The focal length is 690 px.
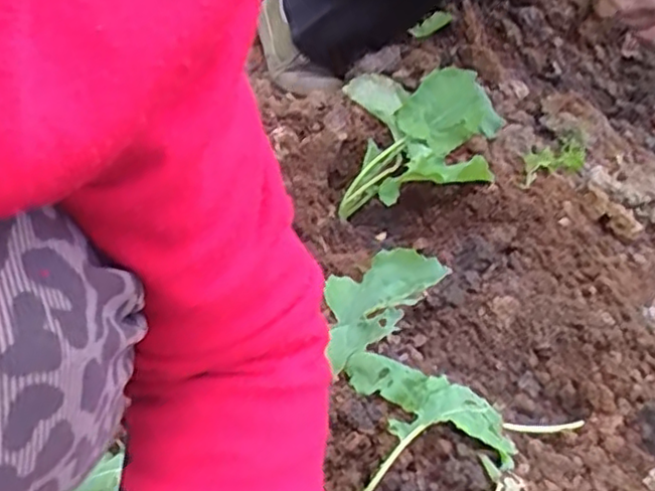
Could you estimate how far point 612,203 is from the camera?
2.307ft

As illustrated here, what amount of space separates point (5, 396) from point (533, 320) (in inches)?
19.91

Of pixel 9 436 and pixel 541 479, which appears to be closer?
pixel 9 436

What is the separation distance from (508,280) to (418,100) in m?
0.242

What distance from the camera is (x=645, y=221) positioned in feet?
2.396

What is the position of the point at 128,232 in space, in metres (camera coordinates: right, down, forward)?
(-0.059, -0.004, 0.205)

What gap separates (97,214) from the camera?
19.8 centimetres

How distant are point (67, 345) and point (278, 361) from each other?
12.8cm

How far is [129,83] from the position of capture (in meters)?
0.165

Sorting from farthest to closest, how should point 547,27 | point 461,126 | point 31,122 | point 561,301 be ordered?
point 547,27 → point 461,126 → point 561,301 → point 31,122

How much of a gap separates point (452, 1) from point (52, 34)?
1060 millimetres

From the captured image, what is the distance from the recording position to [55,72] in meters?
0.153

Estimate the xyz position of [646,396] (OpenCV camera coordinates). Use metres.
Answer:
(0.251, 0.119, 0.542)

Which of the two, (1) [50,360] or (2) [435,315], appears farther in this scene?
(2) [435,315]

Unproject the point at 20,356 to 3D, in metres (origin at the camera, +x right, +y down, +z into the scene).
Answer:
(-0.073, 0.026, 0.164)

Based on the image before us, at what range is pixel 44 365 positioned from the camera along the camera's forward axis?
0.168 metres

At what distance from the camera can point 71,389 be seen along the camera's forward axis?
0.589 ft

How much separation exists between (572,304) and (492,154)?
0.251 meters

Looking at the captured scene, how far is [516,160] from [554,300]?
22.5 cm

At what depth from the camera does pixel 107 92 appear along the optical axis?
16.2 cm

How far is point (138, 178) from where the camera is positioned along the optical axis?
192mm

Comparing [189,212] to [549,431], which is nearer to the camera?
[189,212]

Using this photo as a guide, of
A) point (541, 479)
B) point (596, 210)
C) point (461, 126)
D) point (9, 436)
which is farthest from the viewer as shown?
point (461, 126)
